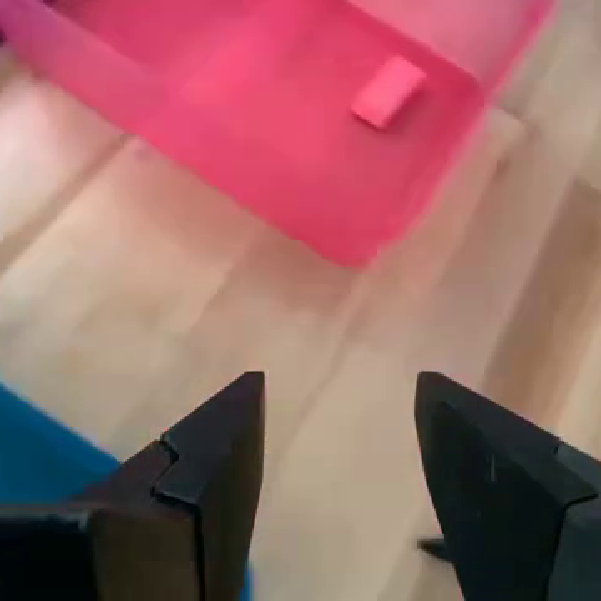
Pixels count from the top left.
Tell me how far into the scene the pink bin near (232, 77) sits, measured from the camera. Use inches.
approximately 12.3 in

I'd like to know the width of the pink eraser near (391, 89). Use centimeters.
approximately 2.5 cm

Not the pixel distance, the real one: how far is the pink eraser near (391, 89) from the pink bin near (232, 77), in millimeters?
approximately 93 mm

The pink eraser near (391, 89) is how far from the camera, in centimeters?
approximately 31.9 cm

